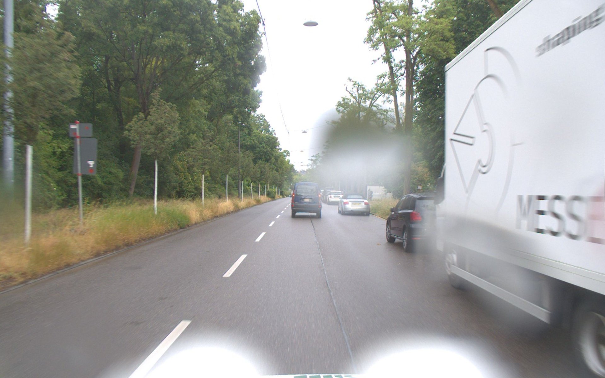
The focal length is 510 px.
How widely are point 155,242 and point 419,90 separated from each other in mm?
21452

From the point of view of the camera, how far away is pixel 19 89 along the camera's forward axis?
935 cm

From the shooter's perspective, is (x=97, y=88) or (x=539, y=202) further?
(x=97, y=88)

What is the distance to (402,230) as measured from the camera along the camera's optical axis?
1261cm

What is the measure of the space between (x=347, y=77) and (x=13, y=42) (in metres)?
44.9

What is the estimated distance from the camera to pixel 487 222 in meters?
6.08

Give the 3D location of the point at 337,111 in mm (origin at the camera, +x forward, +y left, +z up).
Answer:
(58128, -3417, 8104)

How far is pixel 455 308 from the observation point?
6714 mm

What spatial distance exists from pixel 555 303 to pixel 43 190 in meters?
22.7

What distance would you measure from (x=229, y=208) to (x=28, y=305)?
25.5 m

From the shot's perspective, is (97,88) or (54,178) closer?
(54,178)

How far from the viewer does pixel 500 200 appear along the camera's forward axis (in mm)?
5705

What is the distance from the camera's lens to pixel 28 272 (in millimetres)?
9027

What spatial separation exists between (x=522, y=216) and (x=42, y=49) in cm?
883

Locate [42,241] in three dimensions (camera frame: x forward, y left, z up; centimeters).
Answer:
(1022, 533, -106)

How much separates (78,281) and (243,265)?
2.99 meters

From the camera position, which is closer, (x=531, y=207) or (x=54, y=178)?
(x=531, y=207)

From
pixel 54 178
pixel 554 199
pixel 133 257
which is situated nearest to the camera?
pixel 554 199

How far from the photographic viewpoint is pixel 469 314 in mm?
6469

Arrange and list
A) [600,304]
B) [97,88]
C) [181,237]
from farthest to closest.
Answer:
[97,88]
[181,237]
[600,304]

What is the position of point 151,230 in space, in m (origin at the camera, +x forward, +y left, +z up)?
(15.90, 4.86, -1.32)

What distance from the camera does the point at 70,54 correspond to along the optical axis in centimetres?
1025

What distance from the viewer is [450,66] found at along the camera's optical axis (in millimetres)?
7554
